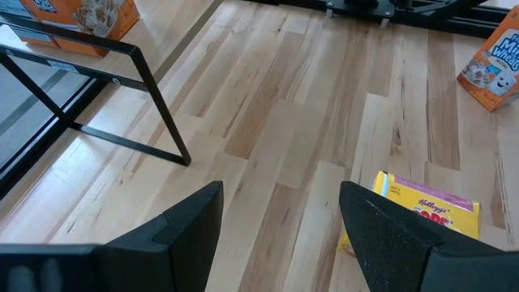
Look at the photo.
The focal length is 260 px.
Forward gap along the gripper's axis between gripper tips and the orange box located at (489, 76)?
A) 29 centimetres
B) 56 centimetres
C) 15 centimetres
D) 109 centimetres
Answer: A
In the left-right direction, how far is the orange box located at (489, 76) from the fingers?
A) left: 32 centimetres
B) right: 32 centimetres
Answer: B
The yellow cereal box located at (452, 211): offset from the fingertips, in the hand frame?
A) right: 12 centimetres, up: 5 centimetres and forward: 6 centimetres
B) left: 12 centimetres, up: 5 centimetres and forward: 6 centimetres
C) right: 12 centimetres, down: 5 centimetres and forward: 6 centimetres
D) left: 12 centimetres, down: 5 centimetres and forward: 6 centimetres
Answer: C
